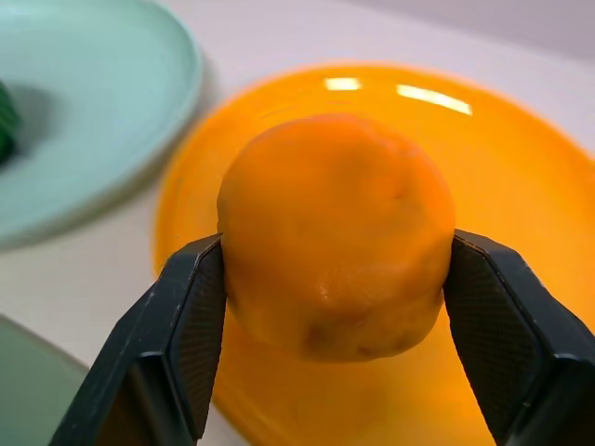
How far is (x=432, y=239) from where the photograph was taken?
3.18 inches

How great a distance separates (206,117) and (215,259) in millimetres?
129

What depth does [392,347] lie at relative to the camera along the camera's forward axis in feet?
0.28

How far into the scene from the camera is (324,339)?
7.9cm

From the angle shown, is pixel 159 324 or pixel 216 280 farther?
pixel 216 280

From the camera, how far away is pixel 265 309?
0.275 feet

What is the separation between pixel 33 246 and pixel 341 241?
134 mm

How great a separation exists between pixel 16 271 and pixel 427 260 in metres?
0.15

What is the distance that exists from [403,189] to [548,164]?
151 mm

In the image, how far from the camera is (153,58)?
0.22 metres

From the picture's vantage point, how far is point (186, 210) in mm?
153

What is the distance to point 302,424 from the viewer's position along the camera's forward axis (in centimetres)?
10.4

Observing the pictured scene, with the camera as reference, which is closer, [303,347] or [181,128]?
[303,347]

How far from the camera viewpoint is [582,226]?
6.57 inches

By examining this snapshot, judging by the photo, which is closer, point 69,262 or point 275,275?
point 275,275

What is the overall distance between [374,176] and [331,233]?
1.8cm

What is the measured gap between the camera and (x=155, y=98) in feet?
0.65

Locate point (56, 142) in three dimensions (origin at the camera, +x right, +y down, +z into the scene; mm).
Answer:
(-116, -39, 178)

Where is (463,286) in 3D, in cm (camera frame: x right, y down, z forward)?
(3.9, 1.5, 8.3)

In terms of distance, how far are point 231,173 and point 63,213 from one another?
98 millimetres

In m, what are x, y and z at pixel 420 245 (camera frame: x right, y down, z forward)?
(0.028, 0.005, 0.079)

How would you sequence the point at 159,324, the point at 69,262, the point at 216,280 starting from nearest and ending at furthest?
the point at 159,324
the point at 216,280
the point at 69,262

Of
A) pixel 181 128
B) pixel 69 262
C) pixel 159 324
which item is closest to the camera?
pixel 159 324
